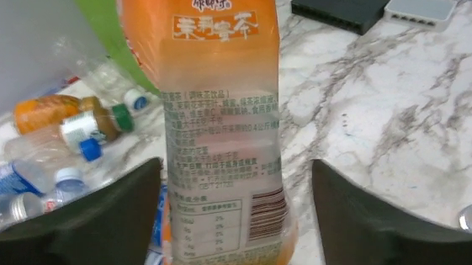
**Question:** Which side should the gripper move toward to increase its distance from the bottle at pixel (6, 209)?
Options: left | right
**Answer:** right

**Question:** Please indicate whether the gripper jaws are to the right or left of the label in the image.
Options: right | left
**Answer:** right

